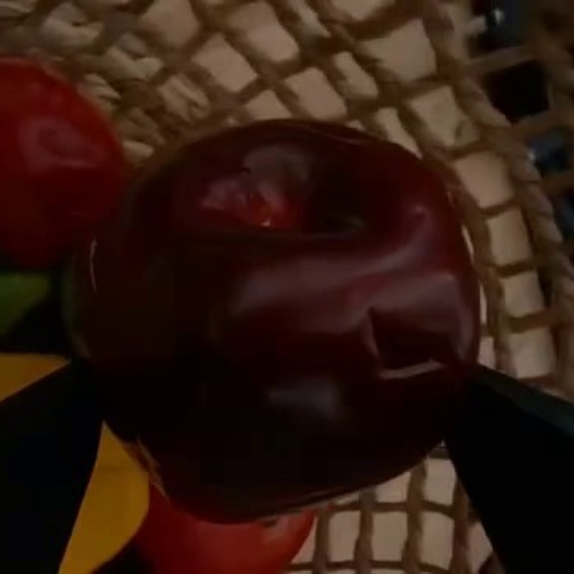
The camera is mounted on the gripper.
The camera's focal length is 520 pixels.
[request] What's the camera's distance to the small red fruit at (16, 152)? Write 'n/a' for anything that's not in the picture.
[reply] 5.9 inches
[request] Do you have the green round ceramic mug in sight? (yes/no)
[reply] no
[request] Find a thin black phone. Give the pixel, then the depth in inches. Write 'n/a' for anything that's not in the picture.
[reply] n/a
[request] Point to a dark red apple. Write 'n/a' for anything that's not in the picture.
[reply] (271, 311)
